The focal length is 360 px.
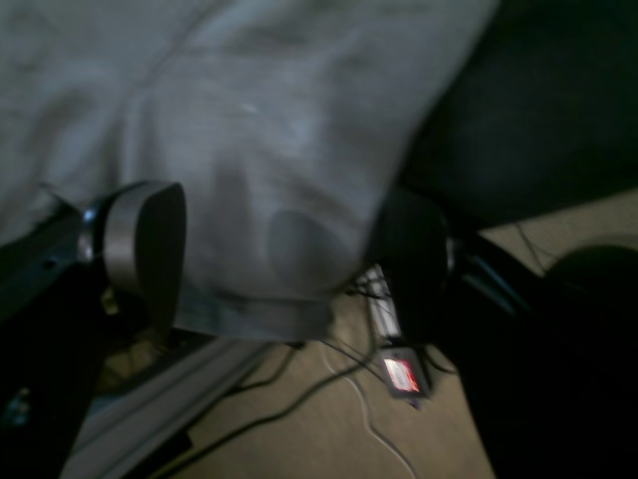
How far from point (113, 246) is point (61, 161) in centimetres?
17.4

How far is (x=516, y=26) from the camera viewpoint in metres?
0.104

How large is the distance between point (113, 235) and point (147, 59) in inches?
4.99

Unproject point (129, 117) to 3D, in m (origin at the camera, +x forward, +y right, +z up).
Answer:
(0.170, -0.093, 0.060)

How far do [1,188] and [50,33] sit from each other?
5.43 inches

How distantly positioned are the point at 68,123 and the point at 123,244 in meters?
0.178

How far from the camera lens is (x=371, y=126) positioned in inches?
4.70

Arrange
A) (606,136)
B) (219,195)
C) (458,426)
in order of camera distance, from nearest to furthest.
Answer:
(606,136), (219,195), (458,426)

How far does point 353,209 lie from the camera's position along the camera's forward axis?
0.414ft

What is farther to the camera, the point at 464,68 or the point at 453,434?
the point at 453,434

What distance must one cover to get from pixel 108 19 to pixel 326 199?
0.146 metres

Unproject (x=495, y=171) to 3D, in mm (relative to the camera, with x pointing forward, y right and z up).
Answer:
(114, 52, 20)

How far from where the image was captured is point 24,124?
0.220 m

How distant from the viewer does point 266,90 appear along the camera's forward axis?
0.135 m

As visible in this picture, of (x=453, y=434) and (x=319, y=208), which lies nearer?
(x=319, y=208)

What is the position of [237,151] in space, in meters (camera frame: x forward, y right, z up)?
(0.143, -0.033, 0.035)

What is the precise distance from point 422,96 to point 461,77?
0.011 m

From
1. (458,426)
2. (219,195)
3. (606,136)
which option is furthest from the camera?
(458,426)

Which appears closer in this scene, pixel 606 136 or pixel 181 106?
pixel 606 136

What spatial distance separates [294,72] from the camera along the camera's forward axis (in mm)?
128

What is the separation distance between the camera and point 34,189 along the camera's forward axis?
0.232 metres

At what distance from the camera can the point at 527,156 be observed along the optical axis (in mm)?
110

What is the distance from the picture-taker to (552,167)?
108 mm
